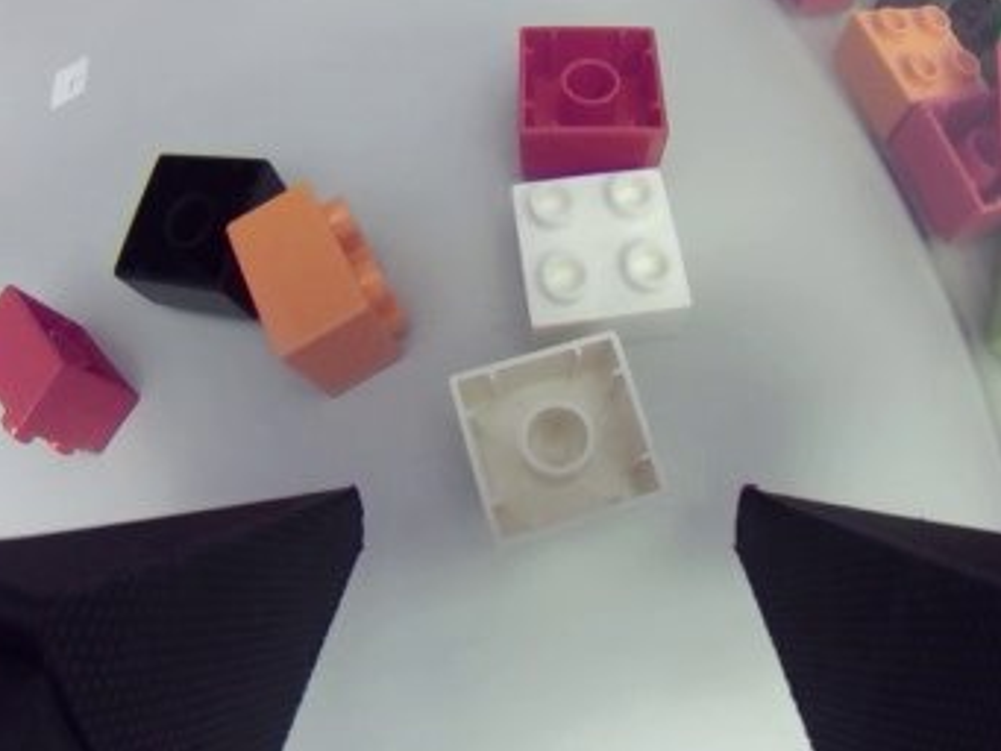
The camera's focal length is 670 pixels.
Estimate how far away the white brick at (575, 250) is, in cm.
13.5
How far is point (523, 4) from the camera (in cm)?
17.6
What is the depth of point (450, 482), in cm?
13.5
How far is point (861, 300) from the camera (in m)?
0.148
